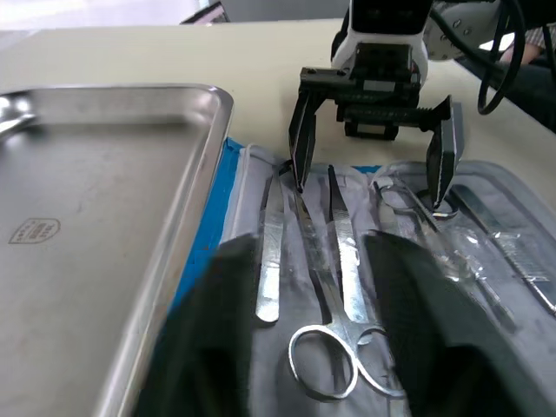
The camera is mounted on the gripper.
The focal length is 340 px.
I'm trying to figure out if the spot at pixel 386,164 or the spot at pixel 72,106 is closer to the camera. Which? Tell me briefly. Answer: That's the spot at pixel 386,164.
Depth-wise, the spot at pixel 148,88 or the spot at pixel 219,308: which comes first? Tell me briefly. Answer: Pretty sure it's the spot at pixel 219,308.
how far away is the spot at pixel 148,88 from the spot at pixel 205,107
I need it in cm. Tell me briefly. Answer: The distance is about 4.9 centimetres.
How far does the camera sit from the spot at pixel 343,256, in cm? Tell me briefly. Answer: Somewhere near 15.5 centimetres.
Could you estimate how far the spot at pixel 516,255 is from the camera, in cm? Tell me briefly. Answer: Roughly 15.8 centimetres from the viewpoint.
Tell me the distance between the camera and the spot at pixel 205,107. I need it in cm. Tell me briefly. Answer: It's 26.7 centimetres away.
How far is the spot at pixel 72,106 from the spot at pixel 516,255, in cm? Tell me briefly. Answer: About 32.1 centimetres, straight-line.
